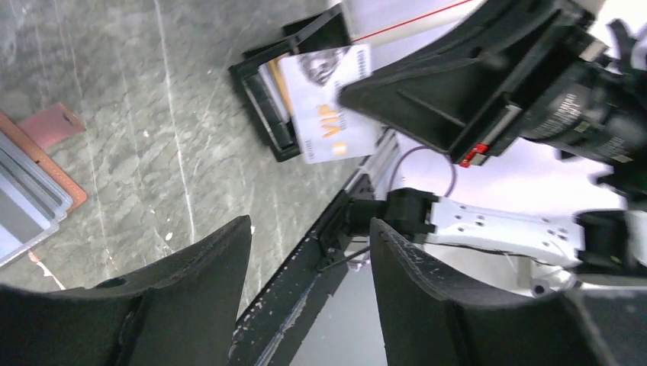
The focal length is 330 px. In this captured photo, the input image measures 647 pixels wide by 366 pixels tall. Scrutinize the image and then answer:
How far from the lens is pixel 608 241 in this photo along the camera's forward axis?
42.4cm

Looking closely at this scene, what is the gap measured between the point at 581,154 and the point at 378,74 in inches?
6.07

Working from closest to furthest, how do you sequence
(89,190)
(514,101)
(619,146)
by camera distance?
(514,101)
(619,146)
(89,190)

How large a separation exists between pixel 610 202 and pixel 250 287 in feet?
2.259

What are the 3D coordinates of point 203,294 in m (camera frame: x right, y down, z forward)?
(-0.033, 0.030, 0.089)

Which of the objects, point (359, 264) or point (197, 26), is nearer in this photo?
point (197, 26)

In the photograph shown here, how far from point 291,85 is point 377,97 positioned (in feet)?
0.174

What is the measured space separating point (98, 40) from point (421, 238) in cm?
43.9

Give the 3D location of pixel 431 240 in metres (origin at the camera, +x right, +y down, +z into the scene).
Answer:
(0.159, 0.081, 0.481)

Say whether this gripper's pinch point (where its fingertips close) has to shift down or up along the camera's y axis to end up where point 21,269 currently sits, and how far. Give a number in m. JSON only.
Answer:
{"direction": "down", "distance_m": 0.039}

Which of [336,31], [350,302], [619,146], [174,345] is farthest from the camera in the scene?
[350,302]

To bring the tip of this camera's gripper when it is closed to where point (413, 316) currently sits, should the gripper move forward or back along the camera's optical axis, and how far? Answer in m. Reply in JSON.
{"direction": "back", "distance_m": 0.073}

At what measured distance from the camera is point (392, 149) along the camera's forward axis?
0.770 meters

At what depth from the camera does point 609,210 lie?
44.2 centimetres

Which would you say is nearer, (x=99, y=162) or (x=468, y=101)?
(x=468, y=101)

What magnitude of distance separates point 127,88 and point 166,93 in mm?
36

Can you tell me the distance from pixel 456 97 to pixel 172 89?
0.825ft

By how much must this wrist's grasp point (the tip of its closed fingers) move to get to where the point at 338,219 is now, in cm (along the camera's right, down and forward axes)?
(3.2, 3.9, 39.6)

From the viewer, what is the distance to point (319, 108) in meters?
0.210

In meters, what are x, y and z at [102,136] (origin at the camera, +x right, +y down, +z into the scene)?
(-0.174, -0.039, 0.259)

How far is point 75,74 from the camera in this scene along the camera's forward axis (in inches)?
9.57

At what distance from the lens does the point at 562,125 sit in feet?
0.638

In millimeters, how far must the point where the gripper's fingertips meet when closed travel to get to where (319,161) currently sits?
92

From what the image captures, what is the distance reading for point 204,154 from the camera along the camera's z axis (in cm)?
33.8

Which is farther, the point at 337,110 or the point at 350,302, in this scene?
the point at 350,302

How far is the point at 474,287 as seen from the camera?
7.4 centimetres

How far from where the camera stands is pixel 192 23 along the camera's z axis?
0.327 metres
